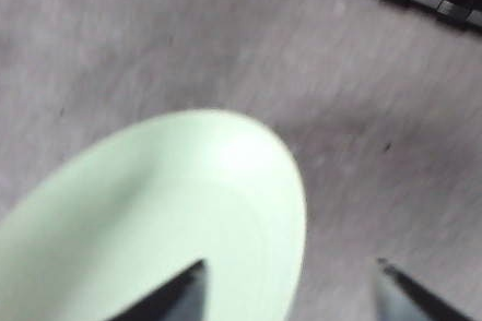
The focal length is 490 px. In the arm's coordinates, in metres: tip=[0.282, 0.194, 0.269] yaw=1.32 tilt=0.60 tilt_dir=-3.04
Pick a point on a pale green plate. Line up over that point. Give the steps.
Pale green plate: at (186, 188)
Going straight down, the gripper lands at: (370, 273)
Error right in the picture ≈ -0.096 m
Error up in the picture ≈ 0.047 m
Picture right, in the arm's axes = (cos(yaw), sin(yaw)) = (cos(1.32), sin(1.32)) = (0.248, 0.969)
Picture up, in the arm's axes = (-sin(yaw), cos(yaw)) = (-0.969, 0.248)
Move = error right * picture right + error up * picture up = -0.096 * (0.248, 0.969) + 0.047 * (-0.969, 0.248) = (-0.069, -0.081) m
New position = tip + move = (0.282, 0.194) + (-0.069, -0.081) = (0.213, 0.113) m
Length of the move = sqrt((-0.069)^2 + (-0.081)^2) = 0.106 m
Lined up before moving (within 0.02 m)? 0.106 >= 0.02, so no
